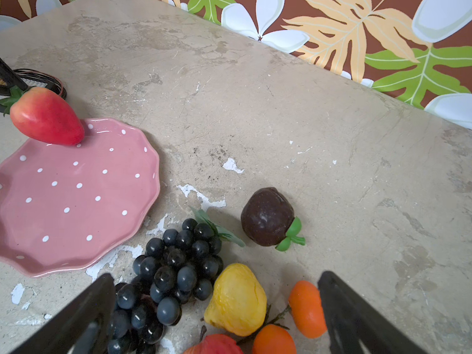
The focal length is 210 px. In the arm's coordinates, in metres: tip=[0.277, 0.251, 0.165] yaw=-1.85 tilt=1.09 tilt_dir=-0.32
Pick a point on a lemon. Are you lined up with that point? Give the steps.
Lemon: pixel (235, 311)
Spot straight below the gripper: (205, 308)
Error right in the picture ≈ 0.025 m
Error up in the picture ≈ -0.003 m
Picture right, in the arm's axes = (cos(yaw), sin(yaw)) = (cos(-1.85), sin(-1.85)) = (-0.276, -0.961)
Picture up, in the arm's axes = (-sin(yaw), cos(yaw)) = (0.961, -0.276)
Move = error right × picture right + error up × picture up = 0.025 × (-0.276, -0.961) + (-0.003) × (0.961, -0.276) = (-0.010, -0.023) m
New position = tip + move = (0.277, 0.251) + (-0.010, -0.023) = (0.267, 0.228) m
Distance to move = √((-0.010)² + (-0.023)²) = 0.025 m
Lined up (within 0.02 m)? 0.025 ≥ 0.02, so no
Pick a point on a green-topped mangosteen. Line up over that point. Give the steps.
Green-topped mangosteen: pixel (271, 225)
Spot straight below the gripper: (205, 308)
Error right in the picture ≈ 0.065 m
Error up in the picture ≈ 0.067 m
Picture right, in the arm's axes = (cos(yaw), sin(yaw)) = (cos(-1.85), sin(-1.85)) = (-0.276, -0.961)
Picture up, in the arm's axes = (-sin(yaw), cos(yaw)) = (0.961, -0.276)
Move = error right × picture right + error up × picture up = 0.065 × (-0.276, -0.961) + 0.067 × (0.961, -0.276) = (0.046, -0.081) m
New position = tip + move = (0.277, 0.251) + (0.046, -0.081) = (0.323, 0.170) m
Distance to move = √(0.046² + (-0.081)²) = 0.093 m
Lined up before moving (within 0.02 m)? 0.093 ≥ 0.02, so no
